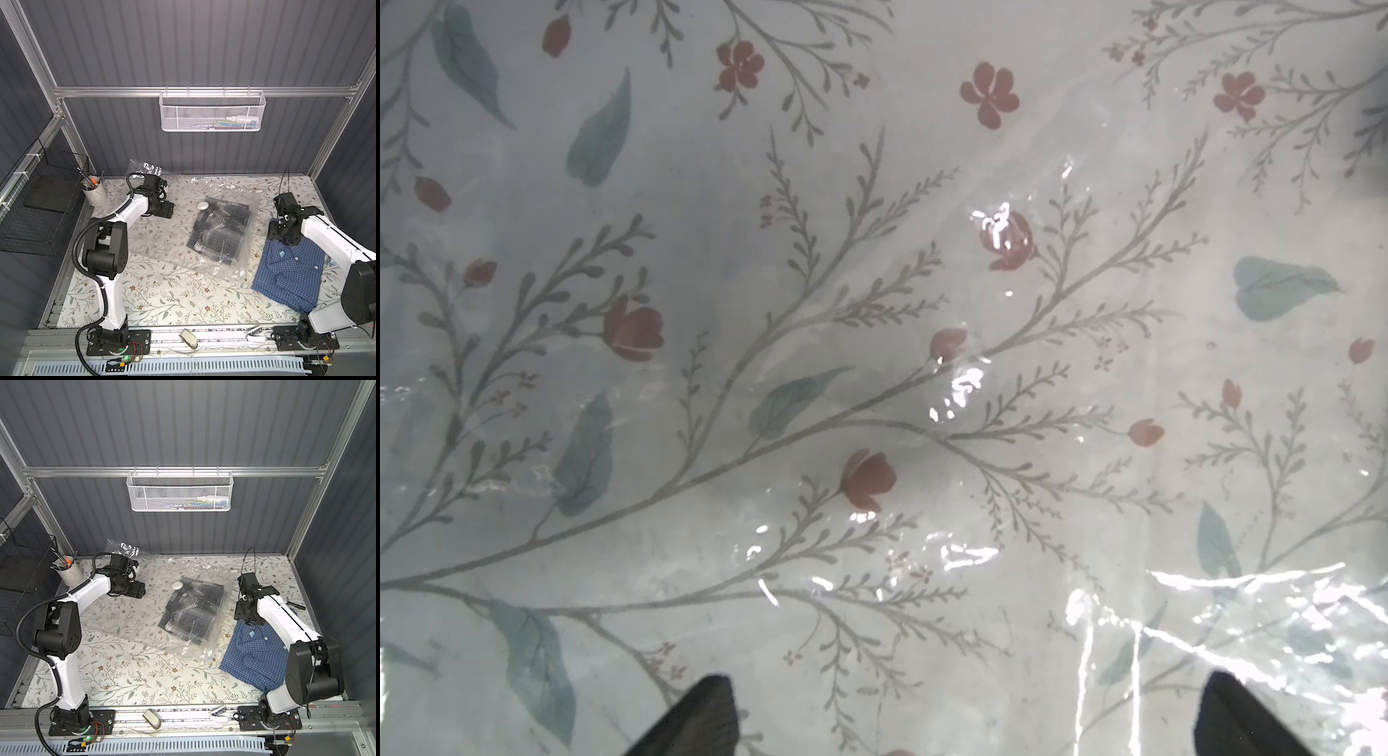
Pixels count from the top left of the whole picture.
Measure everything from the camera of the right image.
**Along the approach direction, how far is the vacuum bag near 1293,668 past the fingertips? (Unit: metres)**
0.048 m.

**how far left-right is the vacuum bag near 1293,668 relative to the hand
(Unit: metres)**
0.095 m right.

